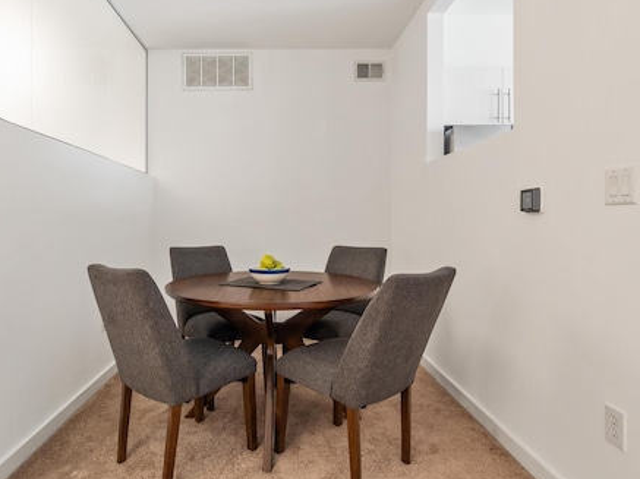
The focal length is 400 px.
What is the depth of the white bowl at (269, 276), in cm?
213.5
